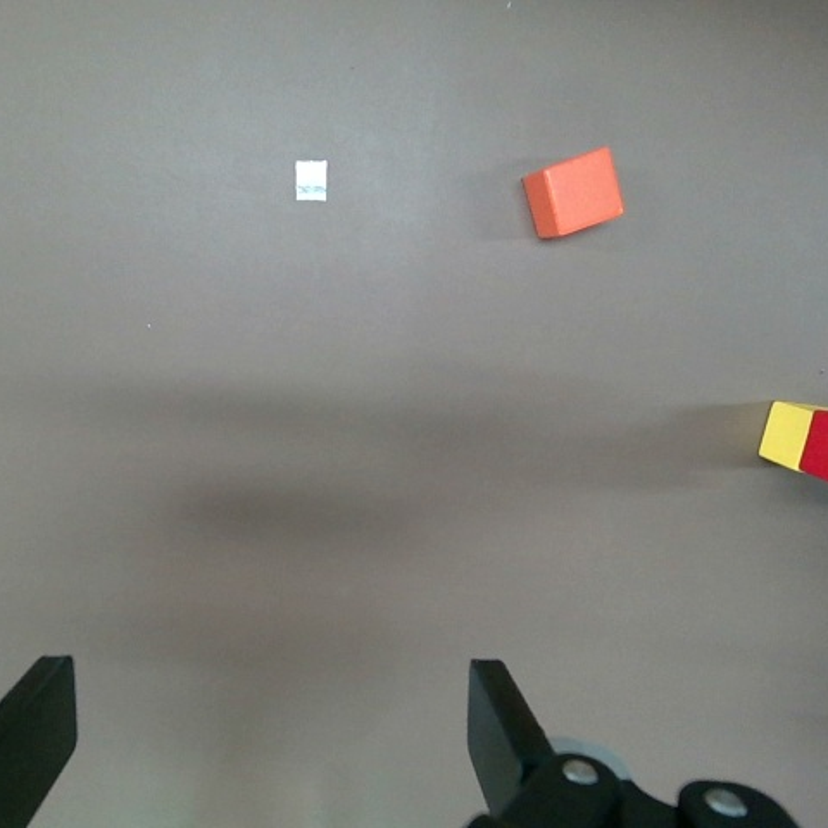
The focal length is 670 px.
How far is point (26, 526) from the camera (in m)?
0.569
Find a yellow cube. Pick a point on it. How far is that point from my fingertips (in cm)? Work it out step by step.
Where the fingertips would meet: pixel (273, 674), depth ≈ 16.4 cm
Yellow cube: pixel (790, 418), depth ≈ 53.4 cm
Ahead = object depth - fingertip depth = 53.4 - 16.4 = 37.0 cm
Right of the fingertips ≈ 39.4 cm
Down from the fingertips ≈ -6.5 cm
Straight-line distance = √(ahead² + right² + down²) = √(37.0² + 39.4² + (-6.5)²) = 54.4 cm
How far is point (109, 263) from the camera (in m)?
0.522
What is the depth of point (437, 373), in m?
0.545
